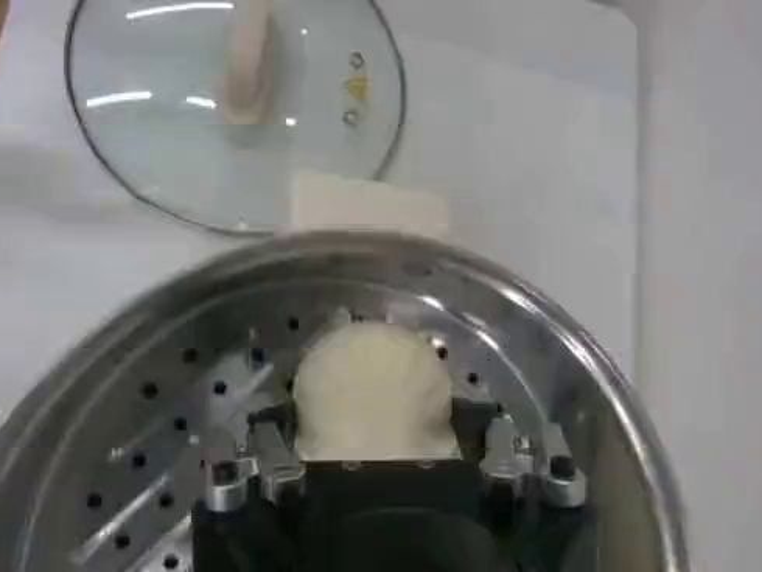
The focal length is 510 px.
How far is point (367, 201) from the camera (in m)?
0.230
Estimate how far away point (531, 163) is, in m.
0.486
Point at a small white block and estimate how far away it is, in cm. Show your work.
Location: (364, 202)
Edges: (287, 203), (446, 208)
Size in pixels = √((446 − 287)² + (208 − 203)²) = 159 px
Actual size ≈ 7.4 cm
Distance from the camera = focal length × actual size ÷ size in pixels = 510 × 7.4 ÷ 159 = 23.7 cm
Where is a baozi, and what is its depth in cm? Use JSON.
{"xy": [372, 389], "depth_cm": 19.4}
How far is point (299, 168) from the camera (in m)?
0.428
